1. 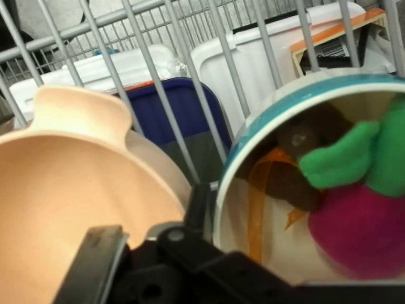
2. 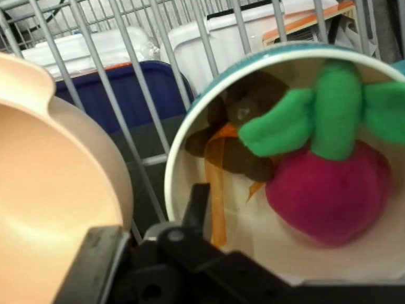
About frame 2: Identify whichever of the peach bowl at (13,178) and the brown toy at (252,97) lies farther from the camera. The peach bowl is the more distant one.
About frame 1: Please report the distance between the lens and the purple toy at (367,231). Roughly 16.2 centimeters from the viewpoint.
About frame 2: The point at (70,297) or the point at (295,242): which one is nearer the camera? The point at (70,297) is nearer the lens.
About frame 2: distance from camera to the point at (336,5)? Roughly 53.4 centimeters.
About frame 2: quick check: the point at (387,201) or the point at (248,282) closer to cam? The point at (248,282), by the look of it.
